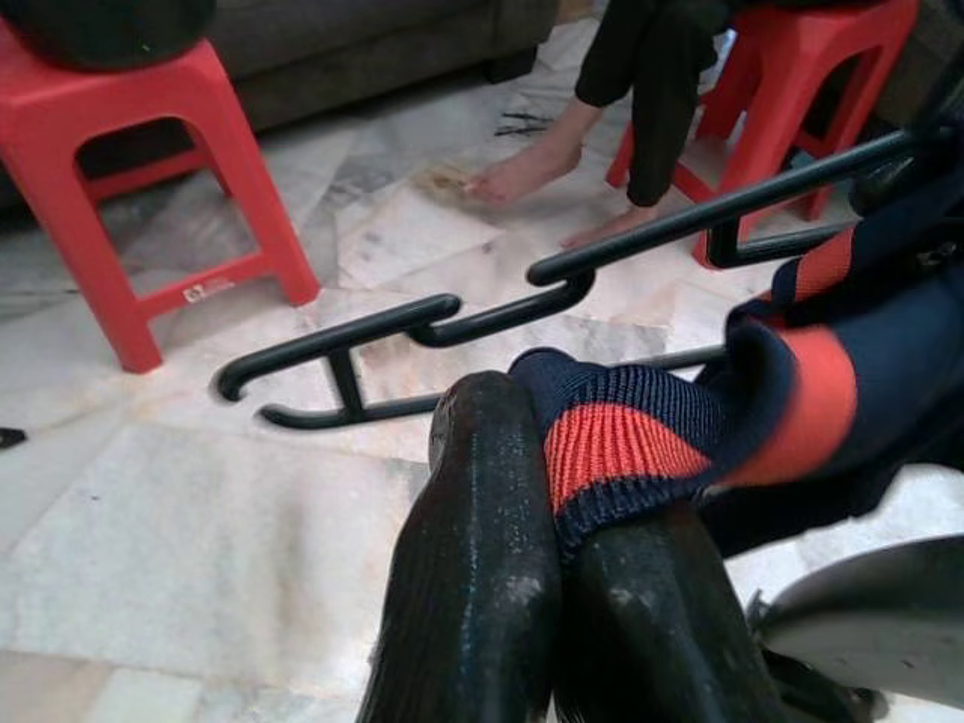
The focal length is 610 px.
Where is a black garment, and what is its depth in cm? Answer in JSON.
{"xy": [651, 48], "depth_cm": 87.0}
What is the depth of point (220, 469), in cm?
87.4
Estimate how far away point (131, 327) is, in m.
0.893
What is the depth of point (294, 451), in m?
0.896
